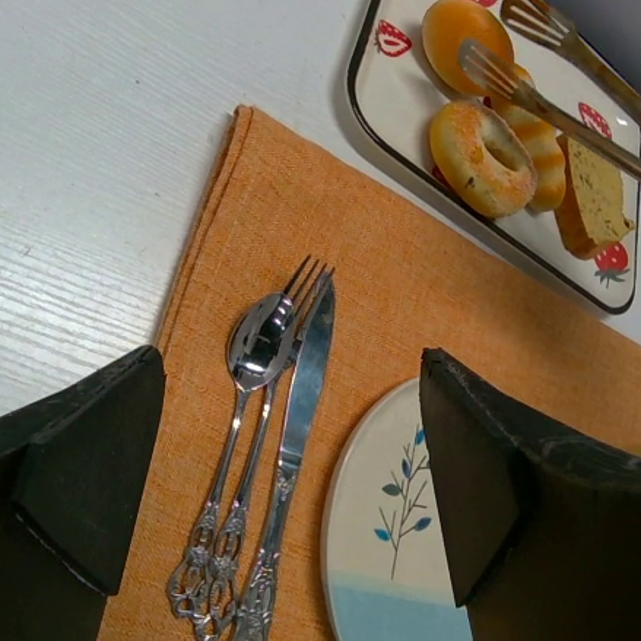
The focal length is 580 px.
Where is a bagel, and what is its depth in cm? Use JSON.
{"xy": [485, 165], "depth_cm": 41.0}
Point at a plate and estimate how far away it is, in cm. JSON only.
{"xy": [384, 567], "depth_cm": 33.0}
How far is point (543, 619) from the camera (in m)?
0.074
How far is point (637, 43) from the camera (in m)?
0.638
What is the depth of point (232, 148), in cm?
31.7
